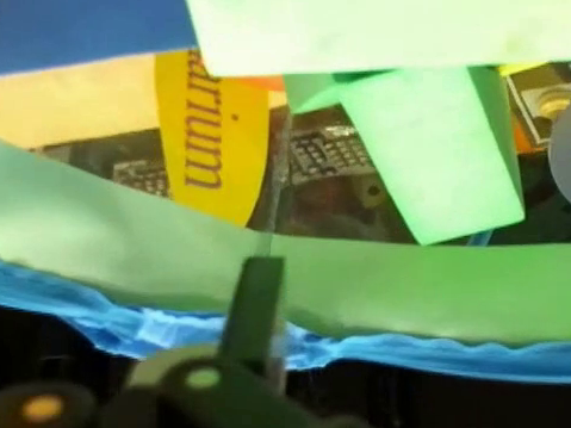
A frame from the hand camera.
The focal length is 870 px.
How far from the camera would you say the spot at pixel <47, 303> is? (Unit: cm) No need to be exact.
roughly 28 cm
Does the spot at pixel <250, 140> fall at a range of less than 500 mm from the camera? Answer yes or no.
yes
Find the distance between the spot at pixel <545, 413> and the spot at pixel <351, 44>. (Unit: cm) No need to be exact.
roughly 85 cm
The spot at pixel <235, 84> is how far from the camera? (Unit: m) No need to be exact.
roughly 0.38 m
